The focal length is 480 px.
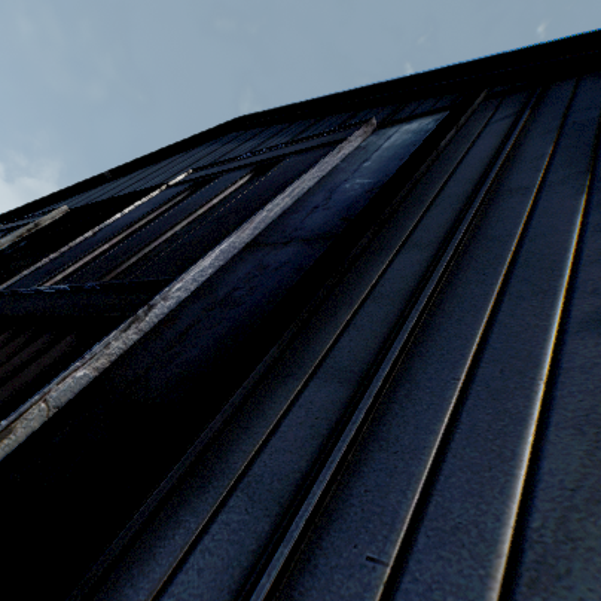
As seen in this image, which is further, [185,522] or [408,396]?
[408,396]

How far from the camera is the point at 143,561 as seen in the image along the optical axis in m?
2.15

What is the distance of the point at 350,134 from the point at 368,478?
23.4ft

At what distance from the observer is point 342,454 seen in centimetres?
238

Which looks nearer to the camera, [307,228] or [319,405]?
[319,405]

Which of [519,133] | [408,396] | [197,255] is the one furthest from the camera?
[519,133]

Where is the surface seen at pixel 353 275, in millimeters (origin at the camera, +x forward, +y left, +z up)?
(4076, -423, 201)

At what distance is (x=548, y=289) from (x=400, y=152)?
4.25 metres

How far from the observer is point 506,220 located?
405 cm

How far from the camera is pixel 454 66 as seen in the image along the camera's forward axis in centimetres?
949

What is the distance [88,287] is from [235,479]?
4205 millimetres

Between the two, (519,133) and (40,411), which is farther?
(519,133)

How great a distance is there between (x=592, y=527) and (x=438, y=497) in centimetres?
52

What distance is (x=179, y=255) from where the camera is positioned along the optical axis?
5679 mm

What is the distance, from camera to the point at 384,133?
8.24 metres

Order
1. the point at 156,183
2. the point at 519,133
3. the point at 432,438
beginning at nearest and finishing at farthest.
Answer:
the point at 432,438 < the point at 519,133 < the point at 156,183

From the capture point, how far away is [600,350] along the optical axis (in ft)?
8.22

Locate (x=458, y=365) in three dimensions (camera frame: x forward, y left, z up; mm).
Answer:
(2712, -852, -358)

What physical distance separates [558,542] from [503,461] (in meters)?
0.39

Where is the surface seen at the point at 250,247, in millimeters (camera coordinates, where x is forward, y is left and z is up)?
(5504, 594, 607)

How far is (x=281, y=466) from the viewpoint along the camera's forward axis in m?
2.43

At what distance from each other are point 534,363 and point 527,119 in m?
4.70

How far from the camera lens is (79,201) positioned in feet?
52.1
